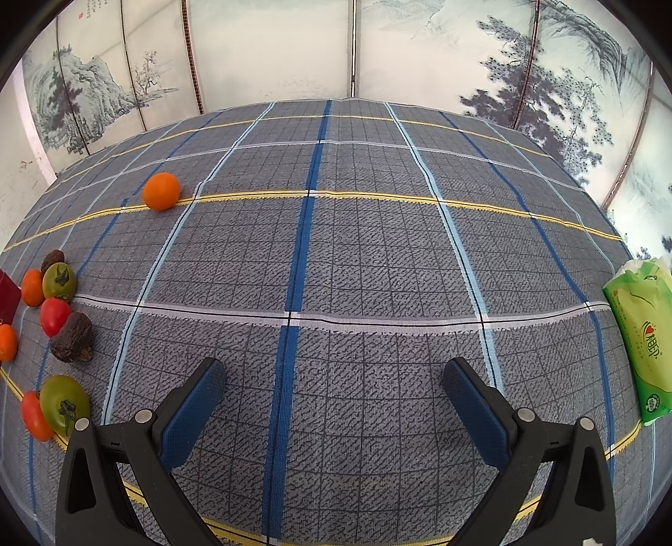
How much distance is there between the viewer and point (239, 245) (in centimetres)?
15.7

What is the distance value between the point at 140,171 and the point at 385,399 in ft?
1.231

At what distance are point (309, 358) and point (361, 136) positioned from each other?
25.8cm

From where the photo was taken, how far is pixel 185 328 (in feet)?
0.399

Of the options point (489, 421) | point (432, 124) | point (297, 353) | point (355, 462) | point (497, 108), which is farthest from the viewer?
point (497, 108)

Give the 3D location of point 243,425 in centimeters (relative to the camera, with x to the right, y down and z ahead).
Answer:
(-3.9, 6.0, 9.4)

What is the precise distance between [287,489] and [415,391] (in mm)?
69

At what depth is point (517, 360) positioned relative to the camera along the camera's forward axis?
0.109 m

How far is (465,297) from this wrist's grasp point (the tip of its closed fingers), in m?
0.078

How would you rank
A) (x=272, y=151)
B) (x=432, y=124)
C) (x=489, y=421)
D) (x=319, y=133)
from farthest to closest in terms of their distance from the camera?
(x=432, y=124) → (x=319, y=133) → (x=272, y=151) → (x=489, y=421)

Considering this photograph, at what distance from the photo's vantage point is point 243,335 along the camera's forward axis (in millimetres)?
120

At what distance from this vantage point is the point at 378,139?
0.259 m

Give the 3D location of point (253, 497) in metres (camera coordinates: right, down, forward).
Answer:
(-0.033, 0.087, 0.075)

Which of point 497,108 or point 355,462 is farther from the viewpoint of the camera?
point 497,108

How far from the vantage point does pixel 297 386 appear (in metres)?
0.106

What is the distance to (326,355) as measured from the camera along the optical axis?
114 mm

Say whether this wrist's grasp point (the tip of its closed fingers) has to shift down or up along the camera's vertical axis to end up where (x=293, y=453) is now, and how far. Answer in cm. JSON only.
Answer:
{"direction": "down", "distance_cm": 3.2}

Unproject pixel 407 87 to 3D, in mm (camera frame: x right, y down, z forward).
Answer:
(203, -555, 549)

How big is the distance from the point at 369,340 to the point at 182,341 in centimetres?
9.7

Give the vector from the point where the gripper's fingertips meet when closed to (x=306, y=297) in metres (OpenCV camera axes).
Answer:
(-0.016, -0.030, 0.005)

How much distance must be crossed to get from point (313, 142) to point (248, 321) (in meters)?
0.216

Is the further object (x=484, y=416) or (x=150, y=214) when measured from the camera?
(x=150, y=214)

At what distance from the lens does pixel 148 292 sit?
13.5cm

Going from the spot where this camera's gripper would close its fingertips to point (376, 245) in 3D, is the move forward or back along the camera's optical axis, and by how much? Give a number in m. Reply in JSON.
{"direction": "forward", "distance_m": 0.027}

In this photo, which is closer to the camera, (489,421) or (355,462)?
(489,421)

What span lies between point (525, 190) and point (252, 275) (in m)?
0.288

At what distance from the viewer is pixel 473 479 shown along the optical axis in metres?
0.076
